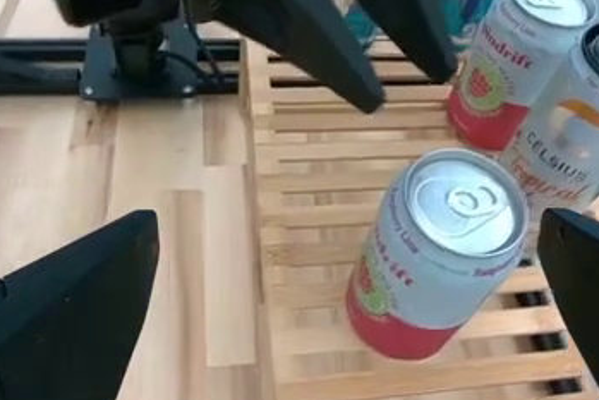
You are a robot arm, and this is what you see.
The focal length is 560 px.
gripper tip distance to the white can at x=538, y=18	272 mm
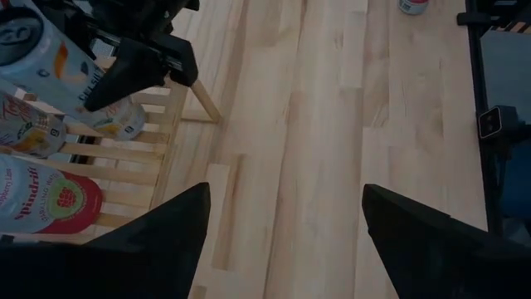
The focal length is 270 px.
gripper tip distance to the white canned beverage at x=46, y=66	218 mm
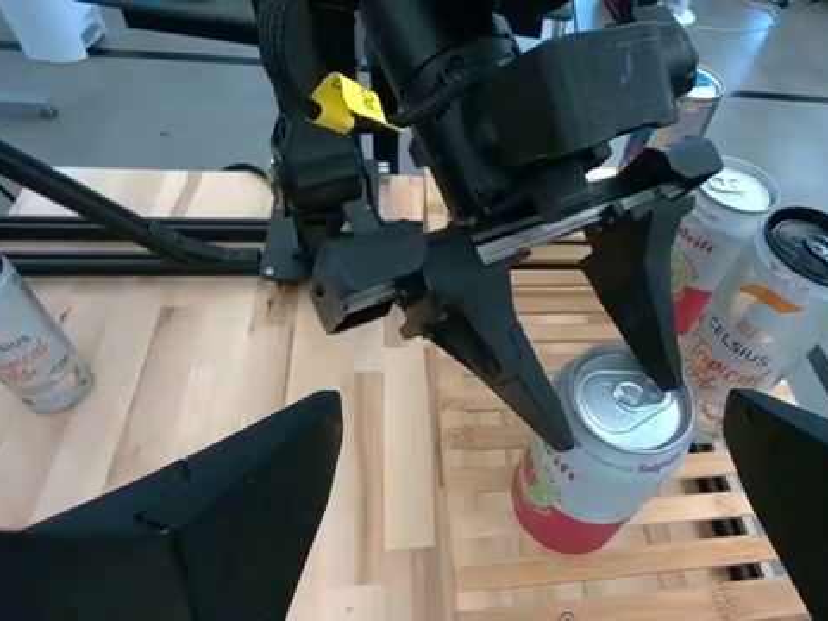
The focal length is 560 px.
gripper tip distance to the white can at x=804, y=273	198 mm
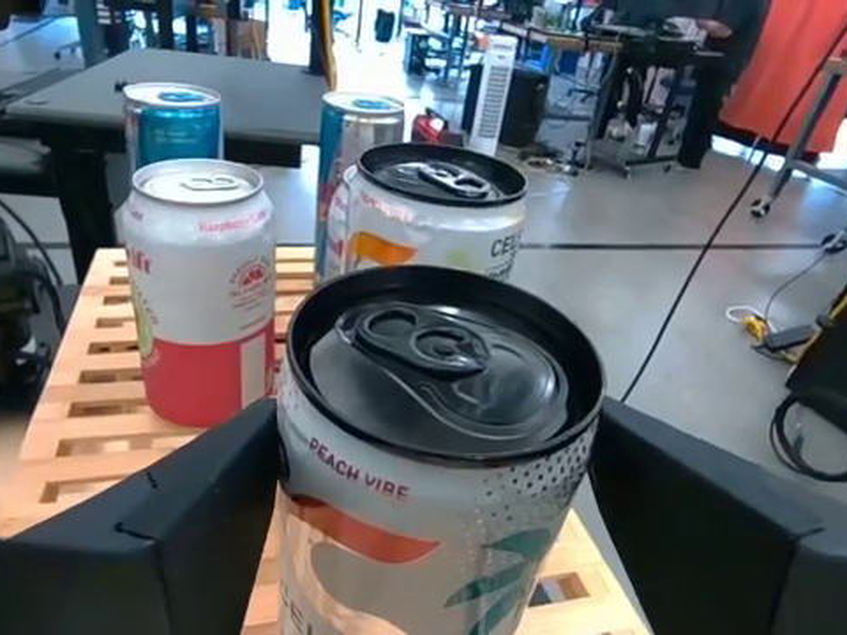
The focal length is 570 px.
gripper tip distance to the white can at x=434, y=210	71 mm
